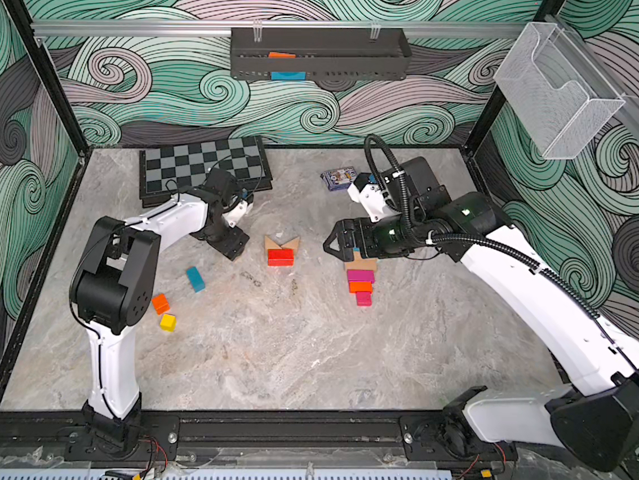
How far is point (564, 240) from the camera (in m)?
0.911
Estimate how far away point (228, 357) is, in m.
0.847
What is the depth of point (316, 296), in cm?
93.6
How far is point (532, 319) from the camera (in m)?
0.461
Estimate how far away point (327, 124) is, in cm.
123.0
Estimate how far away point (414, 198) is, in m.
0.560
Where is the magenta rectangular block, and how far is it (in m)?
(359, 274), 0.957 m
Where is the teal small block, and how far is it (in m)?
(198, 282), 0.940 m
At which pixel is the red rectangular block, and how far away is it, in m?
(276, 257), 0.983 m
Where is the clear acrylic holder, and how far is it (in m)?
(554, 89), 0.795 m
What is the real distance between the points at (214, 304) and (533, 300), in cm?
63.5
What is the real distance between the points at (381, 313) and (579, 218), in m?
0.463
